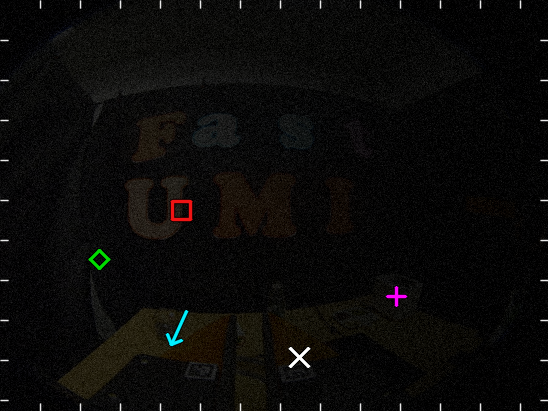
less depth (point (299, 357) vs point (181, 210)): point (299, 357)
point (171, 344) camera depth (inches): 15.6
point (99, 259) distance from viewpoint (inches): 24.7
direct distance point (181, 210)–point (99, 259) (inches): 20.2
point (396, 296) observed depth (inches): 20.6
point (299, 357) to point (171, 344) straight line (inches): 23.4
